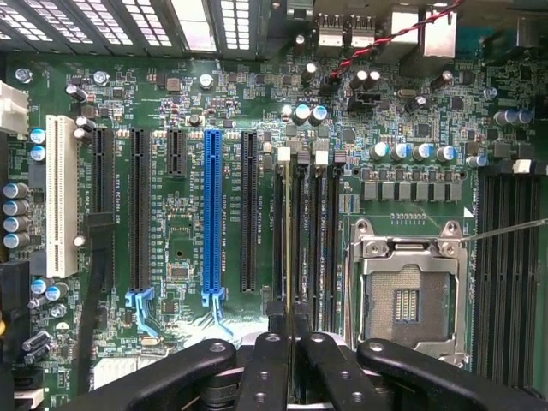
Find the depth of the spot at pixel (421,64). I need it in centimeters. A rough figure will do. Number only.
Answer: 18
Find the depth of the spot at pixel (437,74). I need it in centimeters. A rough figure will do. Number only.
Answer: 20
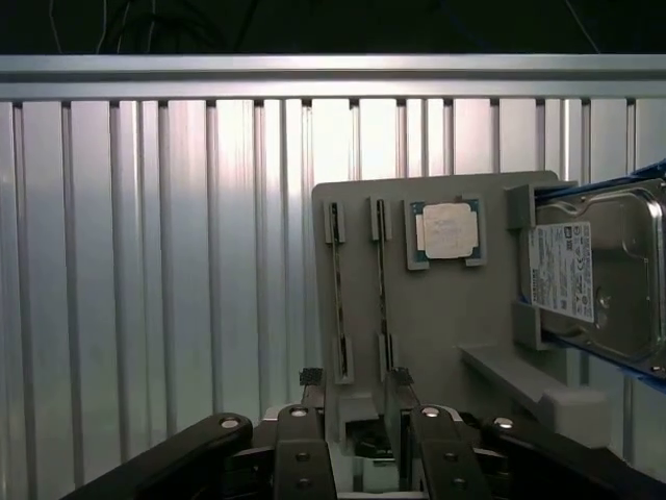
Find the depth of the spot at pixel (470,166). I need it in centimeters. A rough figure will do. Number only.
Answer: 34
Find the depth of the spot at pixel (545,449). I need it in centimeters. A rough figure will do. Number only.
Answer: 9
